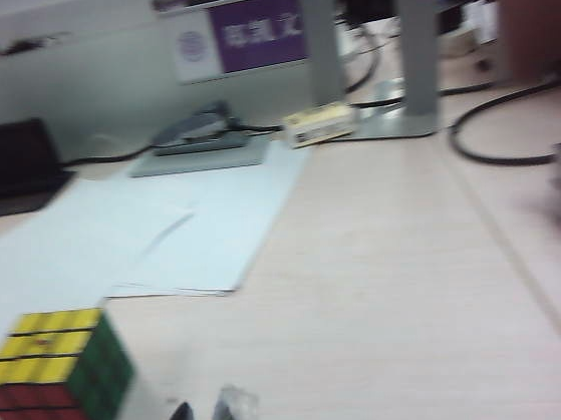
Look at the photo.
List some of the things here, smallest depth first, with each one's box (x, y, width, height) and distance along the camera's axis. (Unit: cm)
- white paper sheet: [109, 141, 200, 156], 40.6 cm
- white power strip: [283, 101, 73, 47], 54.2 cm
- black cable: [350, 82, 146, 26], 58.8 cm
- gray stapler: [152, 101, 98, 54], 60.0 cm
- white paper sheet: [464, 0, 34, 44], 74.3 cm
- black cable: [345, 24, 37, 70], 79.6 cm

